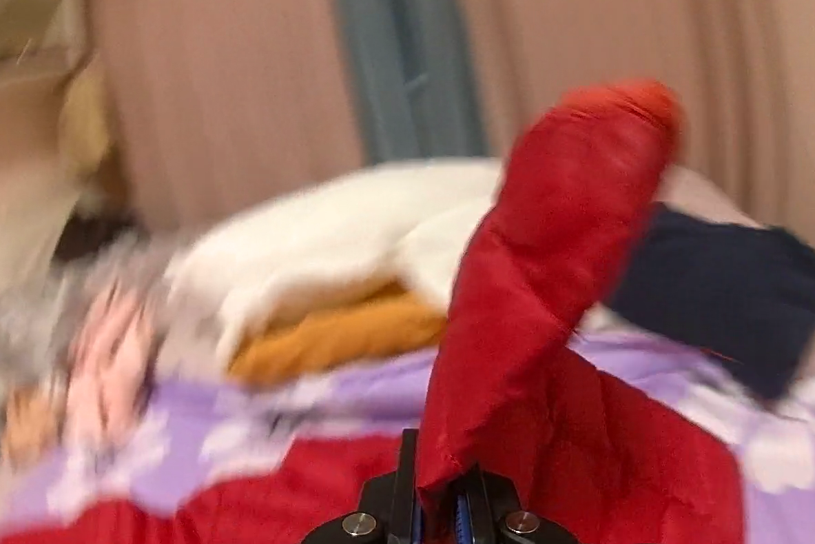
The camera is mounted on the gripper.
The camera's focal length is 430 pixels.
- Do you know how wide the orange garment at 391,324 is?
Options: 7.7 cm | 20.0 cm | 32.3 cm | 12.4 cm
- 7.7 cm
- In three-dimensional space, how far apart are the dark garment at 728,290 and the orange garment at 391,324?
Options: 24.7 cm | 66.3 cm | 15.0 cm | 40.4 cm
- 40.4 cm
- The orange garment at 391,324 is how far from the camera?
Options: 52.9 cm | 116.2 cm
- 52.9 cm
